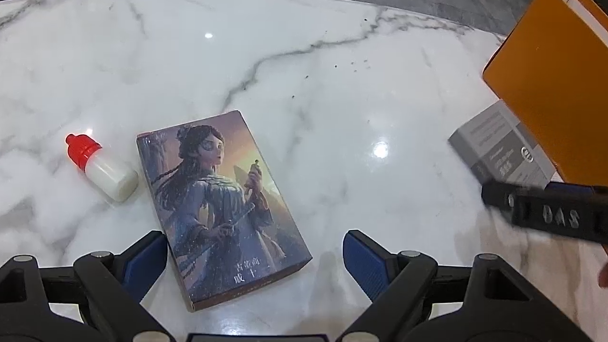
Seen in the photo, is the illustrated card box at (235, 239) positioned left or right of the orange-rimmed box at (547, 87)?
left
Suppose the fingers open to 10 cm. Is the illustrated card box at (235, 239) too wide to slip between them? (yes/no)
no
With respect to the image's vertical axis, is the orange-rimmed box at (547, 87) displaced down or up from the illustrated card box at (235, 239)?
up
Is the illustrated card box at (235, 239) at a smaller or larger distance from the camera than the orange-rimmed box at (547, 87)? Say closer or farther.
closer
